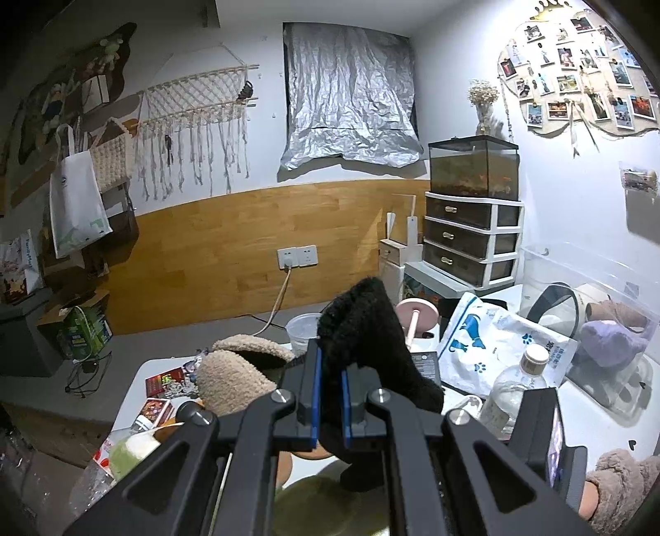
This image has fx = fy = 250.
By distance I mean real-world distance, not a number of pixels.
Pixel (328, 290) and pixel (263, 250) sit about 0.35 metres from each other.
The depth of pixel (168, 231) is 0.91 metres.
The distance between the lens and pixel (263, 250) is 1.05 metres.
